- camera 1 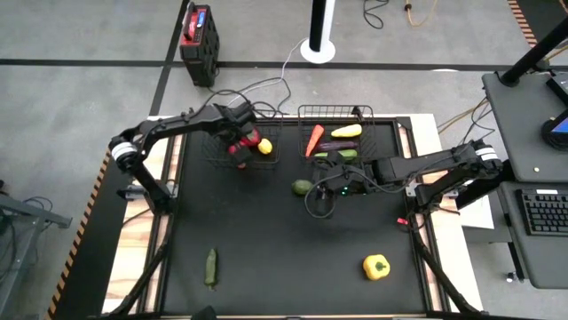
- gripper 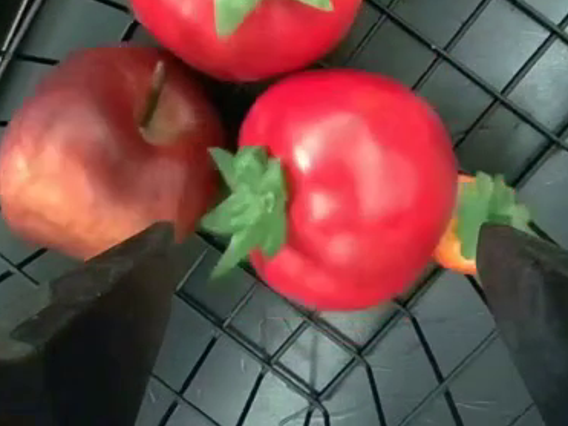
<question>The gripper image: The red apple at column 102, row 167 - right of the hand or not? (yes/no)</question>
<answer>No</answer>
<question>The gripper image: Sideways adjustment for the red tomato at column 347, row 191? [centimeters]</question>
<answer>The lateral shift required before the jaws line up with the red tomato at column 347, row 191 is 0.5 centimeters to the right.</answer>
